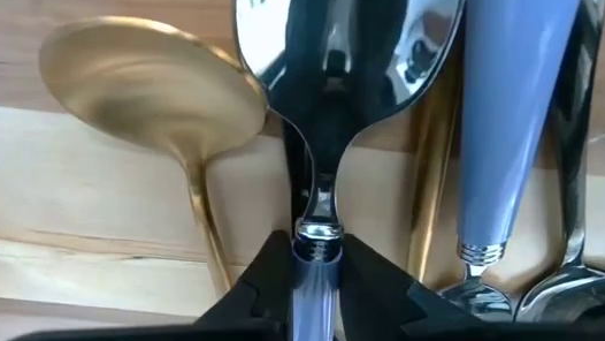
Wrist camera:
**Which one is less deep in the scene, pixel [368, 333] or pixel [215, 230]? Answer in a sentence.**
Between pixel [368, 333] and pixel [215, 230], the one closer to the camera is pixel [368, 333].

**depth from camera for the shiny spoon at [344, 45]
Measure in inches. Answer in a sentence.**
The shiny spoon at [344, 45] sits 2.8 inches from the camera.

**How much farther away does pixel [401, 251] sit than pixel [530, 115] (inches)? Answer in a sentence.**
Measured from the camera, pixel [401, 251] sits behind pixel [530, 115] by 1.3 inches.

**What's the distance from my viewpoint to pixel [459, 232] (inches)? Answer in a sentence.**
Relative to the camera, pixel [459, 232] sits at a depth of 3.7 inches.

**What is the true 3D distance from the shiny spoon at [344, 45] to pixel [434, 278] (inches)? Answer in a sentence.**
The actual distance between the shiny spoon at [344, 45] and pixel [434, 278] is close to 2.9 inches.

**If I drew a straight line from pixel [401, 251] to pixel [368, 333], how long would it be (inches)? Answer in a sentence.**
The Euclidean distance from pixel [401, 251] to pixel [368, 333] measures 1.4 inches.

